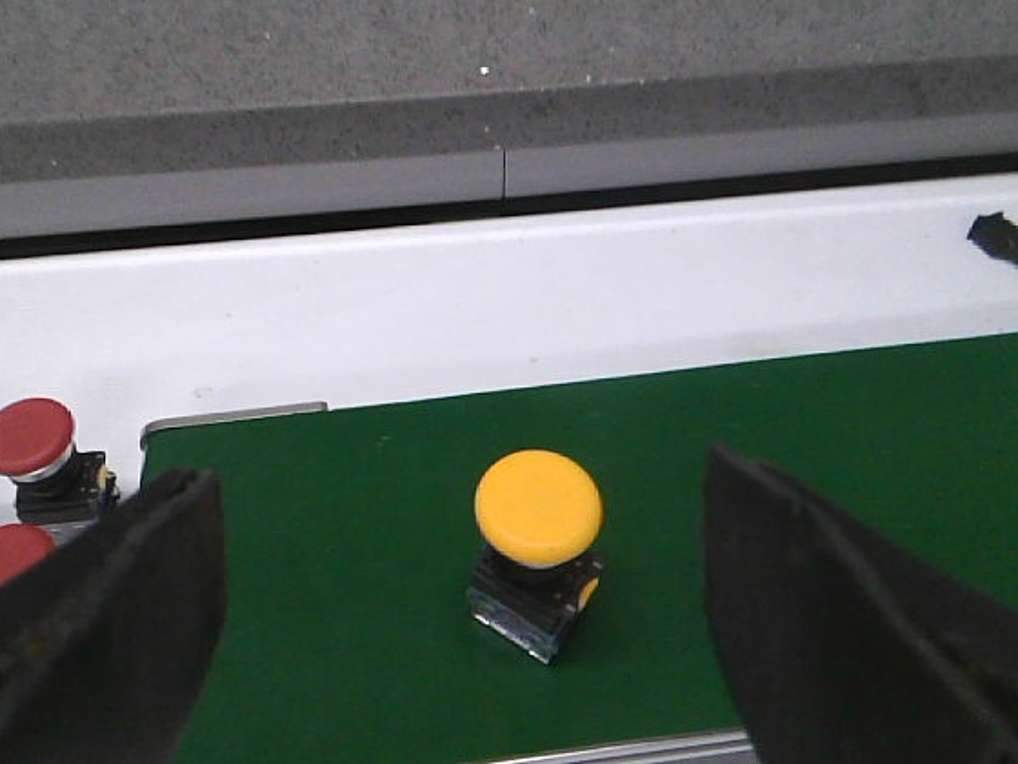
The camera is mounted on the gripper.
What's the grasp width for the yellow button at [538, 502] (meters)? 0.038 meters
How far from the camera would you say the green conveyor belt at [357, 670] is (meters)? 0.310 meters
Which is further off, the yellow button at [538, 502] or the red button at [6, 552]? The red button
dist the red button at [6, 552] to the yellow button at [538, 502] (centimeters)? 20.5 centimeters
